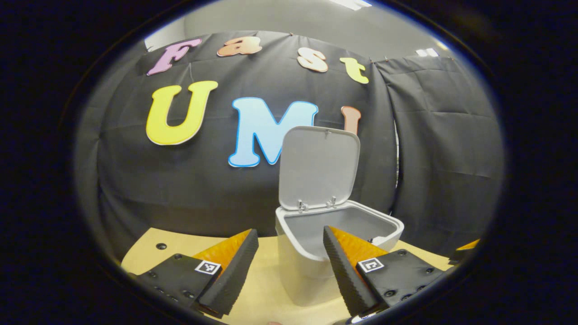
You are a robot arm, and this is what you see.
| lens-to-spot at pixel (237, 241) distance | 108 millimeters |
| 3D distance between the spot at pixel (212, 153) and the spot at pixel (277, 100) | 407 millimeters |
| nearer to lens (the spot at pixel (282, 58) / the spot at pixel (212, 153)) | the spot at pixel (212, 153) |
| farther of the spot at pixel (277, 100) and the spot at pixel (204, 130) | the spot at pixel (277, 100) |
| Distance (the spot at pixel (271, 104), the spot at pixel (237, 241)) | 656 millimeters |
